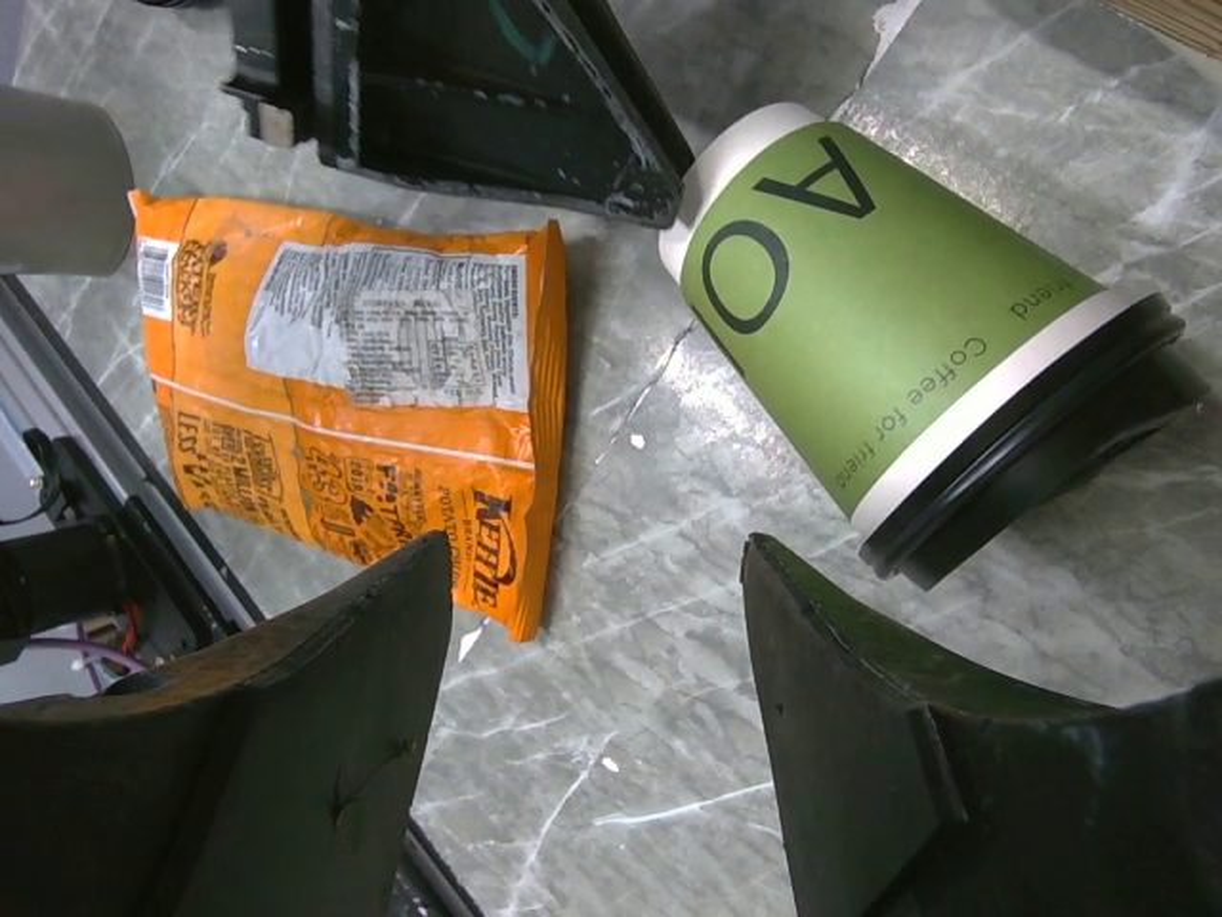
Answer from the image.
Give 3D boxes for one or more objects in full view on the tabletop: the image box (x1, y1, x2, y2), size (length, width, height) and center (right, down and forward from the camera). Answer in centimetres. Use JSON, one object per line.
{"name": "green coffee cup", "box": [659, 103, 1205, 588], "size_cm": [11.6, 6.9, 9.3], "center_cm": [7.1, -3.9, 19.0]}

